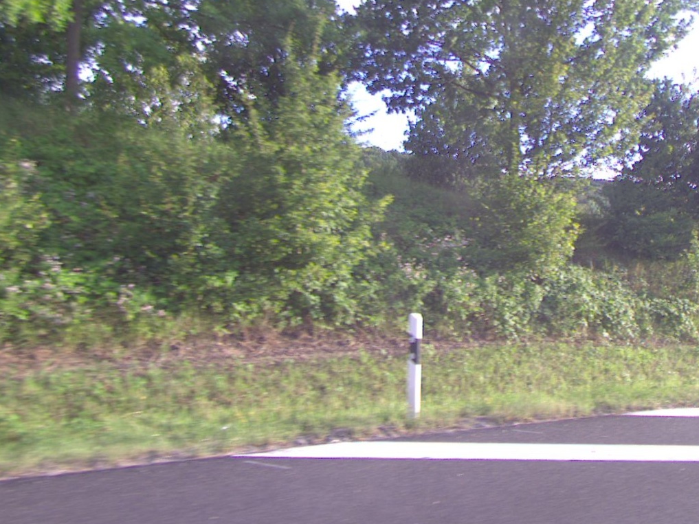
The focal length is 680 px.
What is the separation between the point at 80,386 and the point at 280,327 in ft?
9.24

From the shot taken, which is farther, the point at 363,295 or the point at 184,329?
the point at 363,295

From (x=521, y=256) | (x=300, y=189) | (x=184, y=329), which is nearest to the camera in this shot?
(x=184, y=329)

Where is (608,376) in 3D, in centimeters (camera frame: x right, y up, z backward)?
(344, -146, -865)

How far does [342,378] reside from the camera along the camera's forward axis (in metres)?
8.74

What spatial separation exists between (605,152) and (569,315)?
3975mm

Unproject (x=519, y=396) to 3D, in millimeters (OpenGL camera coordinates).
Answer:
(1962, -1489, -7605)

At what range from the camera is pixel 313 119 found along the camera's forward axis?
34.6 feet

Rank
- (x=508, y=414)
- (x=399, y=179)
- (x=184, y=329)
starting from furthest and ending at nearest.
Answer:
(x=399, y=179), (x=184, y=329), (x=508, y=414)

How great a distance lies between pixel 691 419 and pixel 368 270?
5.44 meters

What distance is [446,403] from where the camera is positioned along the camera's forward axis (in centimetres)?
710

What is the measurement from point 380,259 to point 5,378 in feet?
18.3

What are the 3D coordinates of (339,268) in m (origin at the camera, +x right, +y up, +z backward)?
(-0.12, -0.11, -10.19)

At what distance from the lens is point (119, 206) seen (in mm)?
10770

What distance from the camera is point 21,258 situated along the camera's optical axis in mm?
8520

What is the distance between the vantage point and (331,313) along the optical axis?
32.7 feet

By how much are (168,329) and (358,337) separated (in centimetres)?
261

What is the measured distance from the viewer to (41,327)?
8.37 m

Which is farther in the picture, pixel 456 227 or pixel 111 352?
pixel 456 227

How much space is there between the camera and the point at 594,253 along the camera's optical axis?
45.4 feet

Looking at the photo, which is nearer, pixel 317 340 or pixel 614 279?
pixel 317 340

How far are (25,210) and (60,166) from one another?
2404mm

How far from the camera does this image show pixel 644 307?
1271cm
